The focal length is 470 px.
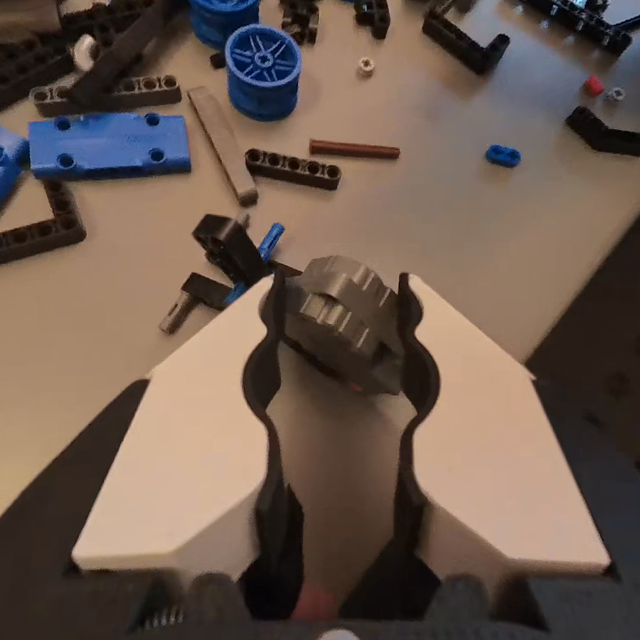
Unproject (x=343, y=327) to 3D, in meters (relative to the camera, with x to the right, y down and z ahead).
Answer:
(0.007, 0.002, 0.134)

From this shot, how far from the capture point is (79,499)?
0.07 m

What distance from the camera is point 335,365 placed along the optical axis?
0.16 m

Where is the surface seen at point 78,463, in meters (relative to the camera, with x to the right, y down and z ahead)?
(-0.038, 0.023, 0.077)

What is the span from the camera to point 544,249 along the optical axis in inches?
8.17

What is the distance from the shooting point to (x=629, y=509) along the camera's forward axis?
66mm

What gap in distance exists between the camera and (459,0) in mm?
238

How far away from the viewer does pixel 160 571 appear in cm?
6.2

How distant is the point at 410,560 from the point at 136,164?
0.17 metres

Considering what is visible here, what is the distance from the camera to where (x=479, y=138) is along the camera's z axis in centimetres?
22.1

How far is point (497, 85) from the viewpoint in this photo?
23.3 centimetres

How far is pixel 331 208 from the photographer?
20.0cm

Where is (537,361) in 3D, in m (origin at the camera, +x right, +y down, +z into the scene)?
(0.085, 0.017, 0.179)

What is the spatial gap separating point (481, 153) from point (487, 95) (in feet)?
0.11
